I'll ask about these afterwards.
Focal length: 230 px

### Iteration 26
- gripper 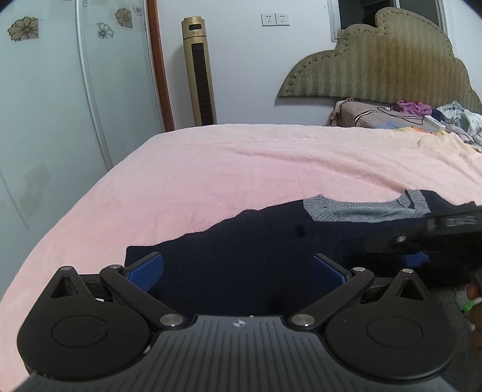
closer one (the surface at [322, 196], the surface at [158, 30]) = surface at [322, 196]
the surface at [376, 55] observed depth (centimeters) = 103.5

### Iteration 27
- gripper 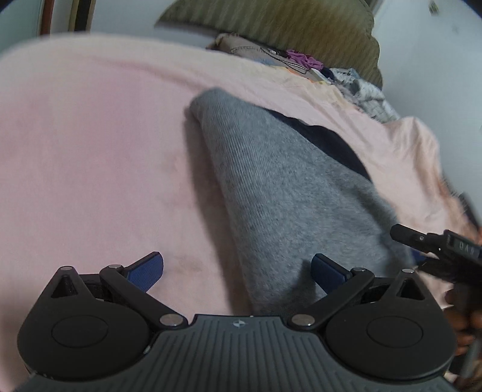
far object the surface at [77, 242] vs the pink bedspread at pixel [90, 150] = pink bedspread at pixel [90, 150]
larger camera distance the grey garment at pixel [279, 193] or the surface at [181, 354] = grey garment at pixel [279, 193]
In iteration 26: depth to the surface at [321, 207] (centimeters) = 30.3
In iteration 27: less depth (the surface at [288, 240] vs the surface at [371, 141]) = surface at [288, 240]
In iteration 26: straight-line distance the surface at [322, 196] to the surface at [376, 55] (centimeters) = 141.8
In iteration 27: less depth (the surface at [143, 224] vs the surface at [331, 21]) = surface at [143, 224]
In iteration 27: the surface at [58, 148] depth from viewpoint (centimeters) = 16.1
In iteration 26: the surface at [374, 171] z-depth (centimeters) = 37.6
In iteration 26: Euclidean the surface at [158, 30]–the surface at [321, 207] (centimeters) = 149.4
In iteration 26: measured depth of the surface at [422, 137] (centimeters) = 54.5
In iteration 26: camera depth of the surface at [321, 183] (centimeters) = 36.6
